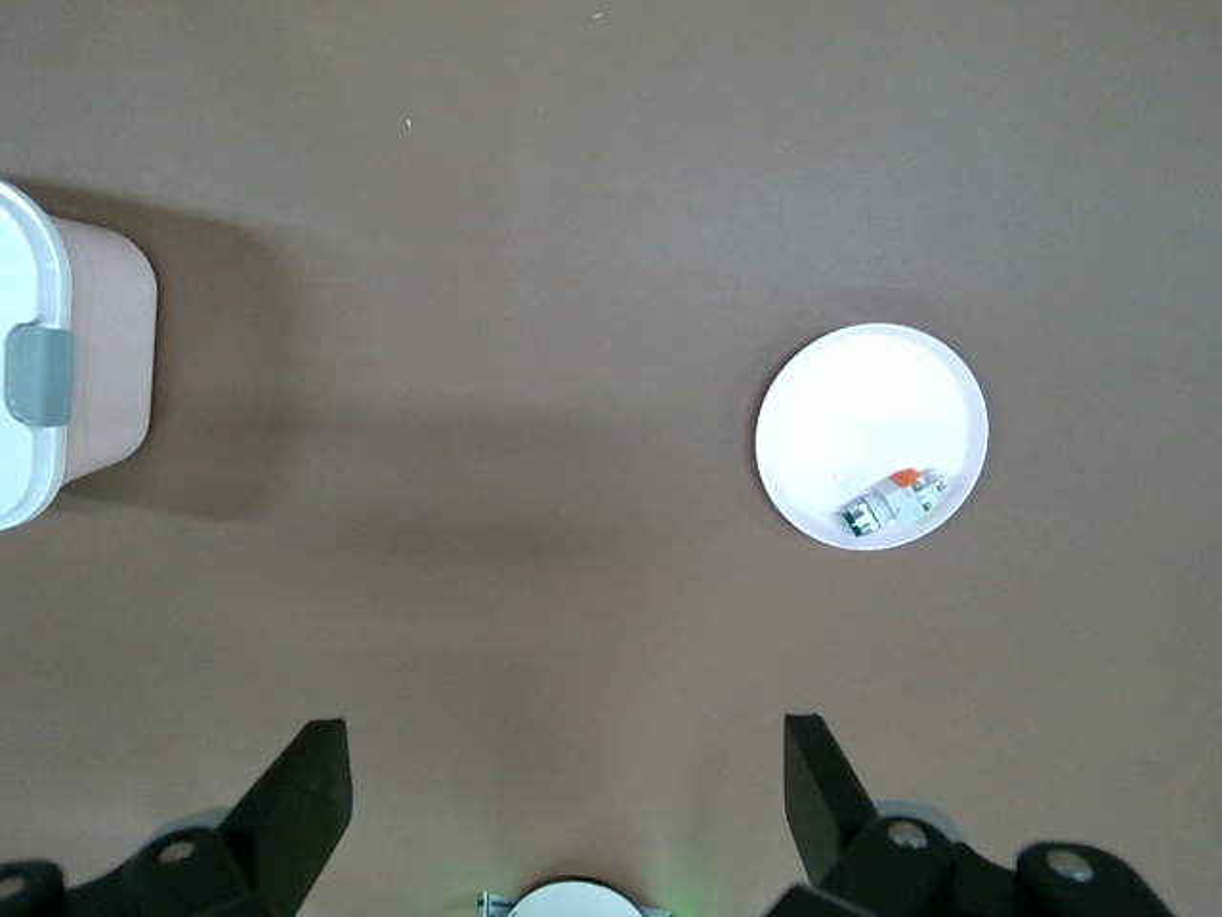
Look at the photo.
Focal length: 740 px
Input: If the robot turned its wrist camera as little as possible so that the white lid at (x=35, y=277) just slipped out of view, would it turn left or right?
Output: right
Input: If the image were mirrored left to right before planning, on which side, right or left, would the white plate at (x=875, y=400) appear?
Output: left
